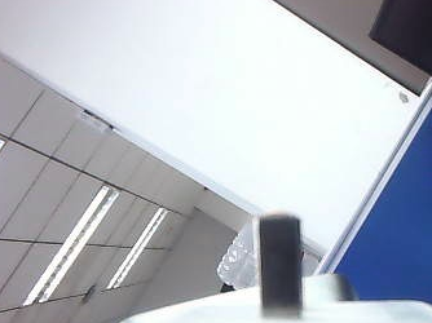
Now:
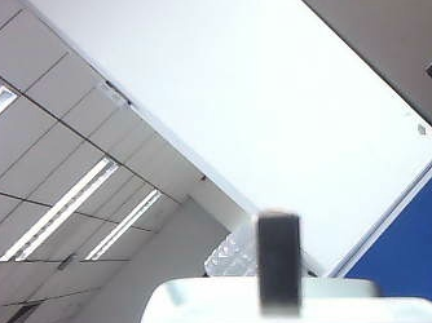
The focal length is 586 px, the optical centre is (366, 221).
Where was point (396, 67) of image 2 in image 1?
[367, 40]
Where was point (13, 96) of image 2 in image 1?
[0, 142]
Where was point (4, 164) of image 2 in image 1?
[7, 211]
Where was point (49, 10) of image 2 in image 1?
[15, 51]
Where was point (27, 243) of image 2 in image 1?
[47, 283]
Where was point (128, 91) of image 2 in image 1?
[108, 115]
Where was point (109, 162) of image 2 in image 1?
[109, 189]
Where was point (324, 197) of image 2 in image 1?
[320, 183]
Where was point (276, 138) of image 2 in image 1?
[261, 135]
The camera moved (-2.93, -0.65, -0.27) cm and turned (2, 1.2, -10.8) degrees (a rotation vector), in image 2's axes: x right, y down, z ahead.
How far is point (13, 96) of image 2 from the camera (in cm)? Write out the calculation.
Same point in image 1: (0, 142)
Lens distortion: small
With the camera's turn undone = (0, 142) rotated by (-2, -1.2, 10.8) degrees = (5, 93)
Shift in x = 5 - 13 = -8 px, too small to triangulate
Estimated depth ≈ 215.2 cm
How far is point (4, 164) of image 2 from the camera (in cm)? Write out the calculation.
Same point in image 1: (7, 211)
Lens distortion: small
With the camera's turn undone = (7, 211) rotated by (-2, -1.2, 10.8) degrees = (-3, 162)
Shift in x = -3 - 4 = -7 px, too small to triangulate
Estimated depth ≈ 241.0 cm
